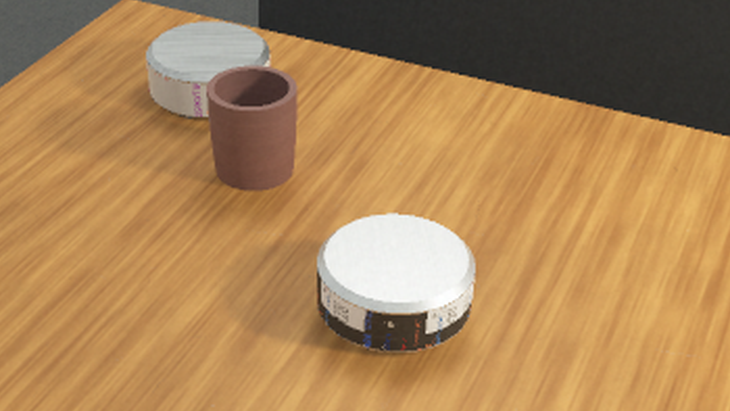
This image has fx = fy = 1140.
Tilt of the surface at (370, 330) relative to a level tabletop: 90 degrees
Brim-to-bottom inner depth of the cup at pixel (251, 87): 5.6 cm
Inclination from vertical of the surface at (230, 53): 90 degrees
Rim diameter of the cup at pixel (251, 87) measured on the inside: 4.6 cm
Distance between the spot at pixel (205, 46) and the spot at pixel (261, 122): 13.3 cm
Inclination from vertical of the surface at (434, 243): 90 degrees
